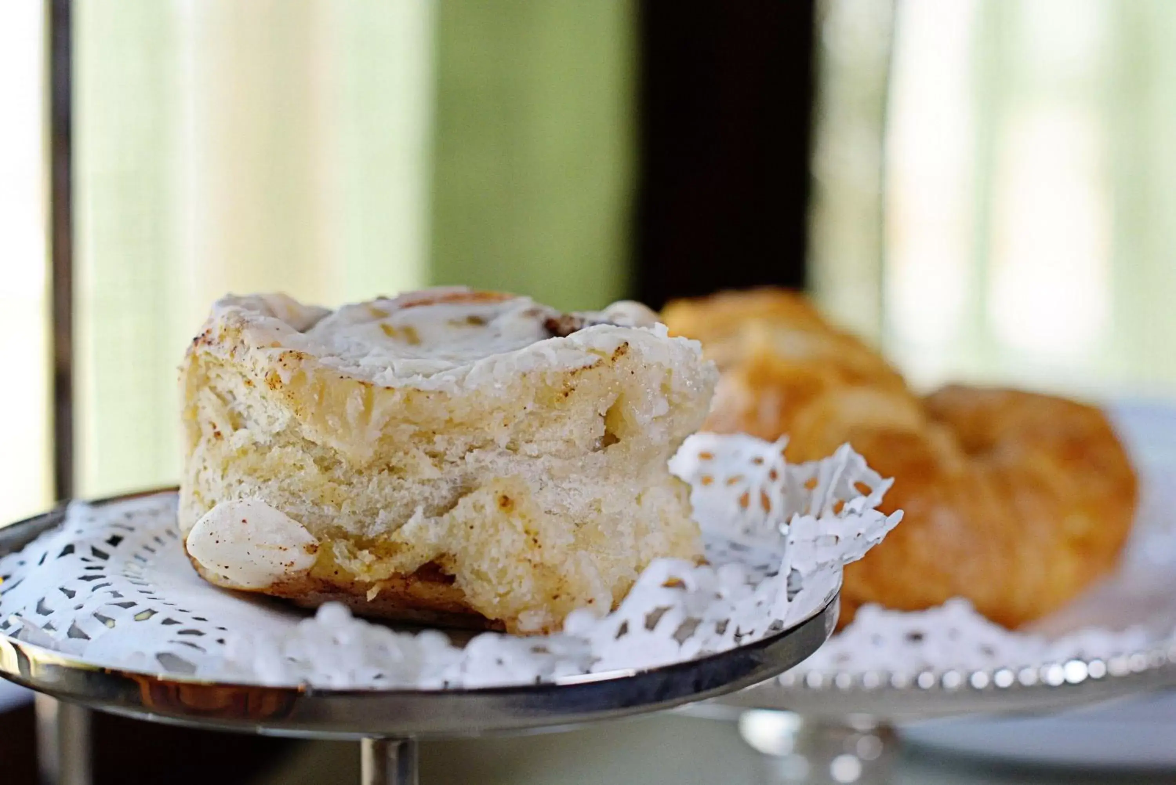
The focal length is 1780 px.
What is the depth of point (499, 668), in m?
0.191
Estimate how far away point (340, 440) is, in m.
0.209
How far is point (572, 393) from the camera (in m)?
0.211
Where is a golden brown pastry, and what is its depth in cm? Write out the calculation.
Location: (939, 452)
Endpoints: (667, 307), (1111, 565)
Size in pixels = √((1111 - 667)² + (565 - 307)²) = 514 px
Real size ≈ 12.0 cm
Depth = focal length · real size / size in pixels = 1780 · 12.0 / 514 = 41.6 cm
